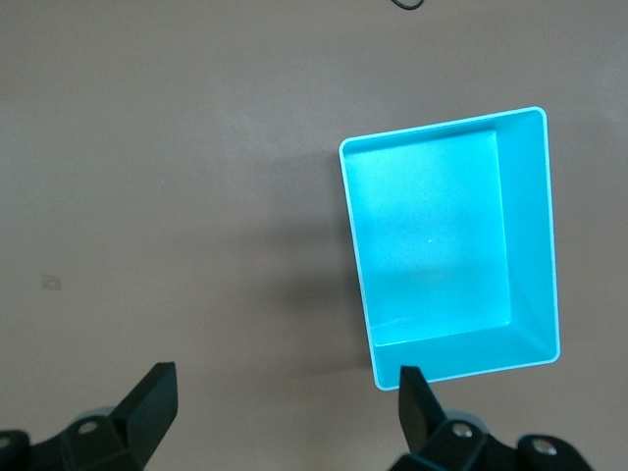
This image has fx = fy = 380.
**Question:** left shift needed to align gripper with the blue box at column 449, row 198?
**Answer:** no

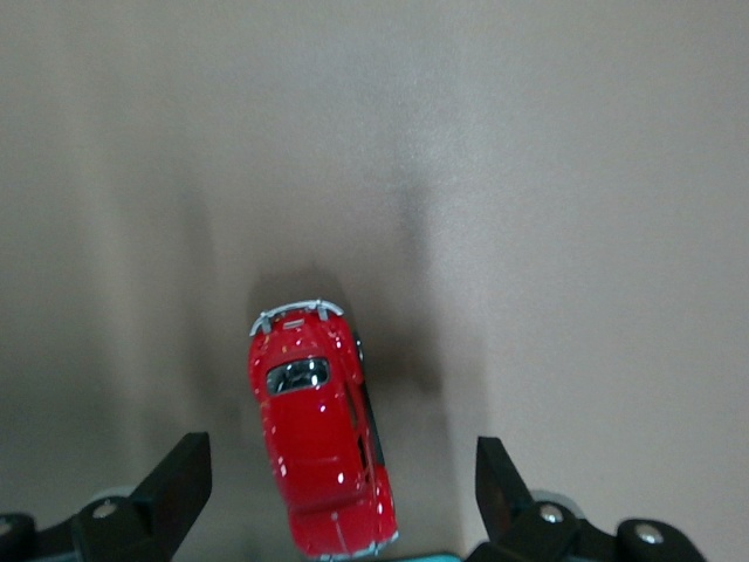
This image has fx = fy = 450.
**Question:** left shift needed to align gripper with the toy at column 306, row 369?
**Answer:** yes

